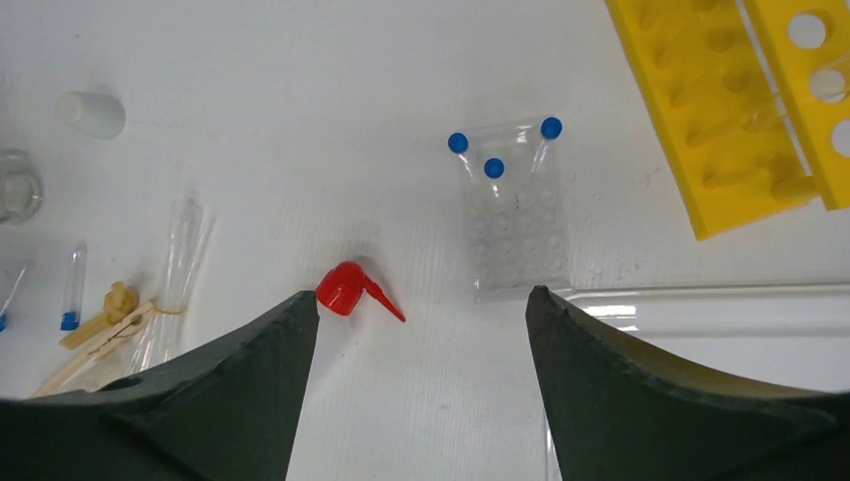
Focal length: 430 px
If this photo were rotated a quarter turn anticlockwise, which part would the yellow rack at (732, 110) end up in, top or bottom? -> top
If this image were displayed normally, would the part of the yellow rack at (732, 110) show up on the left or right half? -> right
